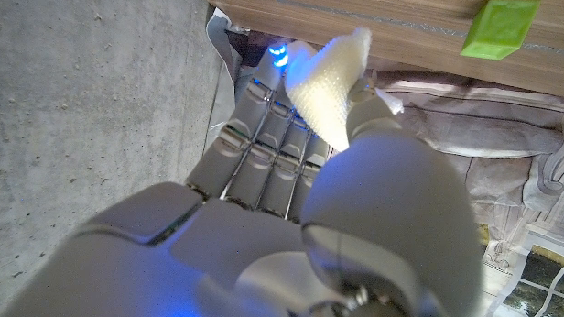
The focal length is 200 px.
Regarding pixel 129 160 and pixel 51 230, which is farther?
pixel 129 160

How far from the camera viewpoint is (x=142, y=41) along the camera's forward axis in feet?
1.376

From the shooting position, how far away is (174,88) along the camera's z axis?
53.7 centimetres

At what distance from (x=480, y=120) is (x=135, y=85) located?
3.124ft

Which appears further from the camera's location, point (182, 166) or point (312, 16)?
point (182, 166)

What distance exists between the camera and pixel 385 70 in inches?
25.11

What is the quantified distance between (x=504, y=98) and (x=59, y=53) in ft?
3.412

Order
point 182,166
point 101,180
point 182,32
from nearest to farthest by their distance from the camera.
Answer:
point 101,180 → point 182,32 → point 182,166

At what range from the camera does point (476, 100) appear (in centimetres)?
62.1

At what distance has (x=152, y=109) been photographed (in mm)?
485

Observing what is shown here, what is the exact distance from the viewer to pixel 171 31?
1.589 feet

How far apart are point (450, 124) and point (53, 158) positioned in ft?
3.199

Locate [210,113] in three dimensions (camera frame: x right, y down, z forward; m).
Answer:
(-0.254, -0.147, 0.735)

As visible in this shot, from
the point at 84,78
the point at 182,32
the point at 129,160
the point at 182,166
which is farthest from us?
the point at 182,166

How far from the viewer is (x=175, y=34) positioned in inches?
19.54

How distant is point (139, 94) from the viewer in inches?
17.42

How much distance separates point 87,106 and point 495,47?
631mm

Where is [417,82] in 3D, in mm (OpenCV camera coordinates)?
(420, -215, 628)

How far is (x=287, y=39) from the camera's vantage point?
681 mm

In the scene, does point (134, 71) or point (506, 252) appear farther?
point (506, 252)

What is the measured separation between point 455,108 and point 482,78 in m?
0.095

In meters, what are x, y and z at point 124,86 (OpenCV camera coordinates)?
(-0.304, -0.127, 0.405)

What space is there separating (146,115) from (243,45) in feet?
1.317
